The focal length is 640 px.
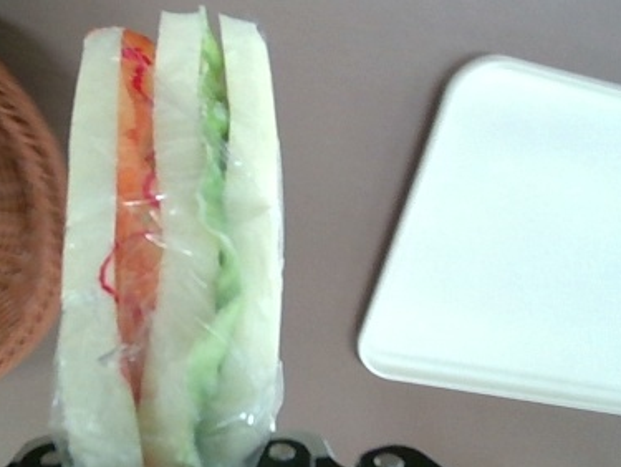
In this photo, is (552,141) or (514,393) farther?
(514,393)

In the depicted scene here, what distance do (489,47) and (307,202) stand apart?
16.5 cm

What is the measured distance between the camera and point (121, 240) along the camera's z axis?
114 mm

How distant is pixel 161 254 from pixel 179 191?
13 mm

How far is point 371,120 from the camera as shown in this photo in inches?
17.64

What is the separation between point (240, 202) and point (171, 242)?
0.015 meters

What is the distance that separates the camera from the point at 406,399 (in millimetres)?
561

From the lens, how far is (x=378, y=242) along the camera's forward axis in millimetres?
491

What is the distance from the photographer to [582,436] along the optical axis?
605 millimetres

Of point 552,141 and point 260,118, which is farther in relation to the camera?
point 552,141

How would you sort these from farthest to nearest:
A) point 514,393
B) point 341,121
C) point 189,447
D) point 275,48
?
1. point 514,393
2. point 341,121
3. point 275,48
4. point 189,447

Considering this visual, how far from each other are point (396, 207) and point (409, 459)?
373 mm

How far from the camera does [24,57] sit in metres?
0.394

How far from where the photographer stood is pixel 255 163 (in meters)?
0.125

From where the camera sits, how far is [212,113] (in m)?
0.128

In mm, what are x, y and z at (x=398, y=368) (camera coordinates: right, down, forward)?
(71, 110, 542)

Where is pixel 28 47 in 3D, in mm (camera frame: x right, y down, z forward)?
(-180, -119, 392)

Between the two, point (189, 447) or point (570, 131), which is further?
point (570, 131)

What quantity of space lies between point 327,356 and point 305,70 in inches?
9.21

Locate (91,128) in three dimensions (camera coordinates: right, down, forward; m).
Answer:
(-0.043, -0.021, 0.123)

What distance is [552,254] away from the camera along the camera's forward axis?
515 millimetres

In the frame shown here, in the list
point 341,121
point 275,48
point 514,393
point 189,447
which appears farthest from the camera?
point 514,393

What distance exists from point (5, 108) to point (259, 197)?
0.291 m
